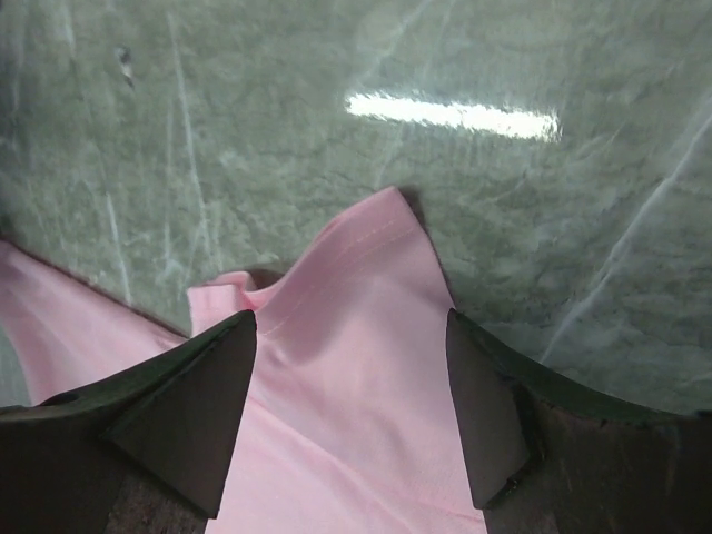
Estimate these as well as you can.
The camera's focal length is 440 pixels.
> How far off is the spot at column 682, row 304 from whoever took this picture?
0.112 m.
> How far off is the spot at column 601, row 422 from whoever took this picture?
0.049 m.
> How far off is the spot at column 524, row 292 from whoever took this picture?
0.136 m.
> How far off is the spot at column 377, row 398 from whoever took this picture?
0.179 m.
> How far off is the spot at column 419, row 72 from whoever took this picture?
0.136 m.
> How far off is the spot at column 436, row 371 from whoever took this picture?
0.161 m.
